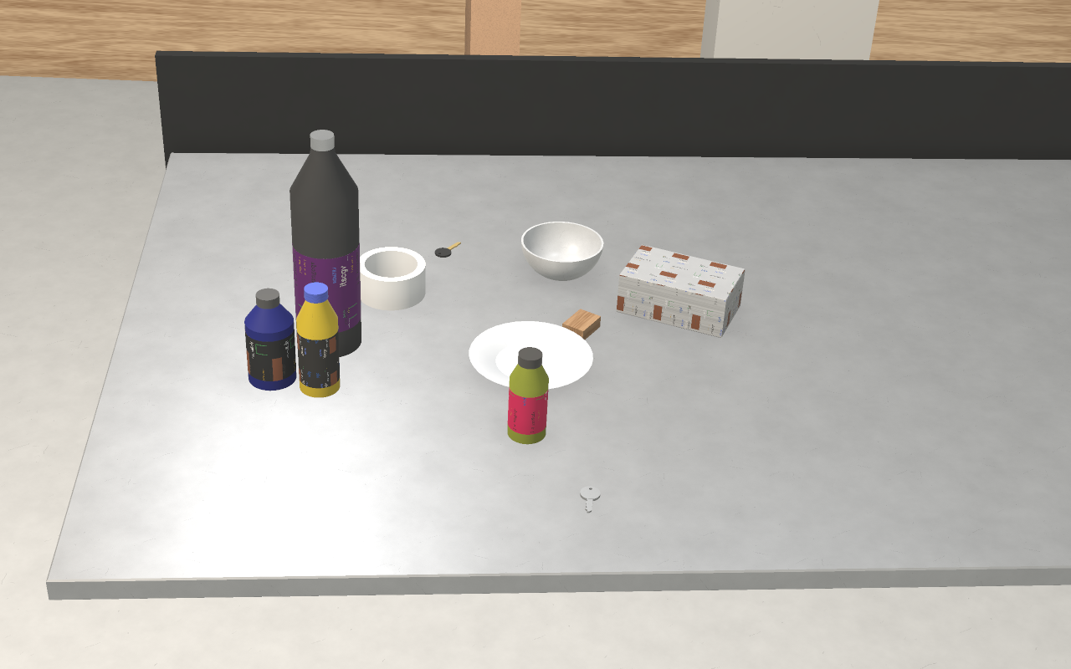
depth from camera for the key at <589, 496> 1.86 m.
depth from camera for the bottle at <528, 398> 1.91 m.
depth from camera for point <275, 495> 1.84 m.
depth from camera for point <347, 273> 2.03 m.
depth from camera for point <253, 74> 2.52 m.
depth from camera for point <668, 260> 2.23 m.
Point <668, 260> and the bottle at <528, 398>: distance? 0.42 m.
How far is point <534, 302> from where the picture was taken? 2.23 m.
